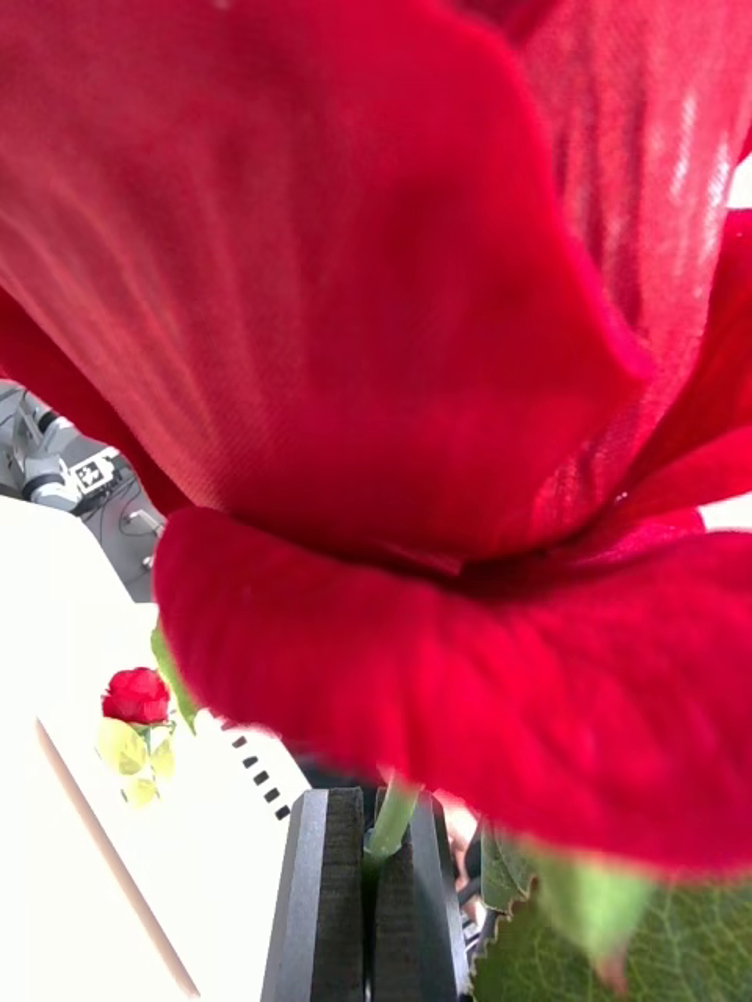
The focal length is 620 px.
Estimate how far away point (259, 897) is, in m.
0.699
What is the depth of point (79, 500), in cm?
211.3
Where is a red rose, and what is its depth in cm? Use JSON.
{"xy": [133, 694], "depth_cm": 63.5}
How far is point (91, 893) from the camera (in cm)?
48.4
